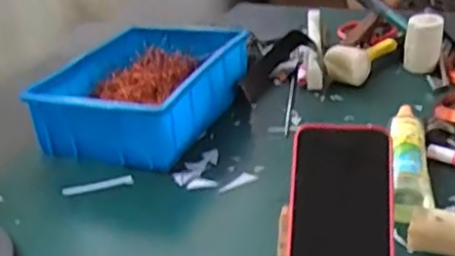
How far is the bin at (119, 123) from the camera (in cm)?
84.2
